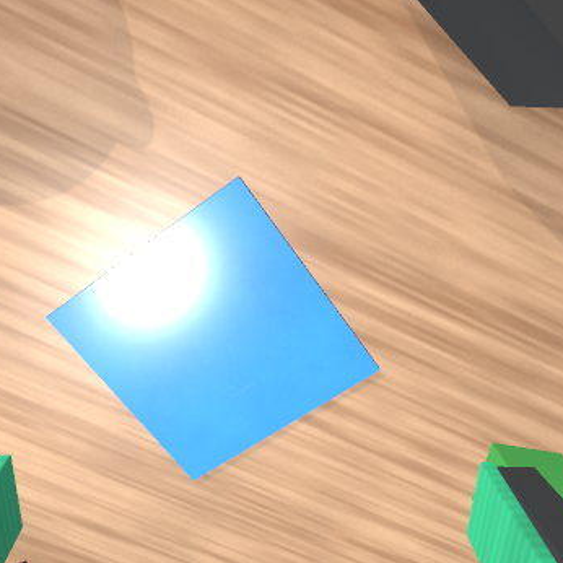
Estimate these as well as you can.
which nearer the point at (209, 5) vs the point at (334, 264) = The point at (209, 5).
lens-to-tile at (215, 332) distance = 19.3 cm.
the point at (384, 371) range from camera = 20.3 cm.
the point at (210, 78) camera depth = 16.4 cm.
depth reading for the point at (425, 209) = 18.1 cm.
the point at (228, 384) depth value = 20.1 cm.
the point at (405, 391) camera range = 20.6 cm.
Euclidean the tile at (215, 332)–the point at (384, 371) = 6.8 cm.
